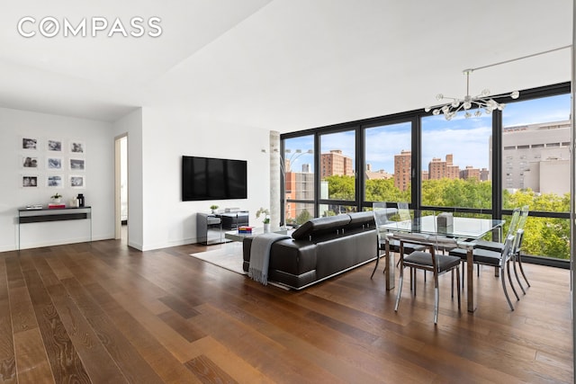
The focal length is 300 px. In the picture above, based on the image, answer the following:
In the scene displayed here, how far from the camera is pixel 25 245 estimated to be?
18.2 feet

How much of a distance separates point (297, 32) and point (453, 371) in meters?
2.86

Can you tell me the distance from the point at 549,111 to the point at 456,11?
320cm

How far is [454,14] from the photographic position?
2461mm

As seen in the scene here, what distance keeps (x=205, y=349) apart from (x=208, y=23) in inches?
97.2

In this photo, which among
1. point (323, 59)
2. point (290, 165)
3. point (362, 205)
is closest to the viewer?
point (323, 59)

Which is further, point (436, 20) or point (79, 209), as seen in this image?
point (79, 209)

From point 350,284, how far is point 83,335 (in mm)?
2638

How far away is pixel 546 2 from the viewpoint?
2289mm

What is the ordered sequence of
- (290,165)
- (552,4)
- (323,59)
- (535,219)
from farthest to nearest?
(290,165) → (535,219) → (323,59) → (552,4)

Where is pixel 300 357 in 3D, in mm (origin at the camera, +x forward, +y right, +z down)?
(2082, 84, 1142)

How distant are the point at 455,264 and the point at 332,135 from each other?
4.69 m

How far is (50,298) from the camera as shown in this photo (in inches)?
124

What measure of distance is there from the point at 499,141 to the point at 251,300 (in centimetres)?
449

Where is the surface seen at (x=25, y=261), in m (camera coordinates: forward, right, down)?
(4.64, -4.03, 1.07)

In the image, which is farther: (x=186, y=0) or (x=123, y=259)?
(x=123, y=259)

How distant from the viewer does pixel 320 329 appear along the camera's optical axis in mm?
2471

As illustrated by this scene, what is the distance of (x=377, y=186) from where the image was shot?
625 cm

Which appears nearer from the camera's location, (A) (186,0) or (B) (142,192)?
(A) (186,0)

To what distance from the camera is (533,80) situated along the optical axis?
3984 mm

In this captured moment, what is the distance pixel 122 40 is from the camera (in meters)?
2.71

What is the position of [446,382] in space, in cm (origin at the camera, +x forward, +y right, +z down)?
(181, 95, 114)

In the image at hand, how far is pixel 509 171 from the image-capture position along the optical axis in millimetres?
4715
